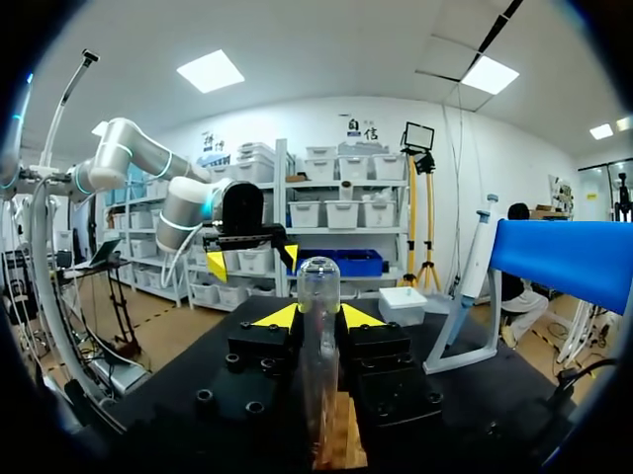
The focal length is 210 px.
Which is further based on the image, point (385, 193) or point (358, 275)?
point (358, 275)

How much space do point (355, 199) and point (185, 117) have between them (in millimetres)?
2849

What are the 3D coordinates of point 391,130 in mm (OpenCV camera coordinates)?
(859, -1211, 2231)

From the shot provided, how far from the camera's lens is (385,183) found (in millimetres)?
1739

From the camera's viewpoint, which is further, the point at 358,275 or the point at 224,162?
the point at 224,162

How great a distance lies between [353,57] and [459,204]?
2.064 m

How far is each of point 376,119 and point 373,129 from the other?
15.3 centimetres

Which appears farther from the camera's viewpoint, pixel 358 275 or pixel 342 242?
pixel 342 242

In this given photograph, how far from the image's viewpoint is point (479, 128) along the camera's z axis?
206.7 centimetres

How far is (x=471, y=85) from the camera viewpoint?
1511 mm

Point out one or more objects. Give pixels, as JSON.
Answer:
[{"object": "tube", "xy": [316, 297]}]

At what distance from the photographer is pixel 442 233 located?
2.177m

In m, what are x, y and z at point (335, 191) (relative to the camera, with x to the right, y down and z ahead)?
(0.163, -0.419, 2.194)

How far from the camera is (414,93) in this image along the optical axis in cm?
202.1

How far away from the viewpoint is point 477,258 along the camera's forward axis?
0.712ft

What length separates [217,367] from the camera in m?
0.292

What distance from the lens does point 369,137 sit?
2.264m

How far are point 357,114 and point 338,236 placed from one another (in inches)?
60.28
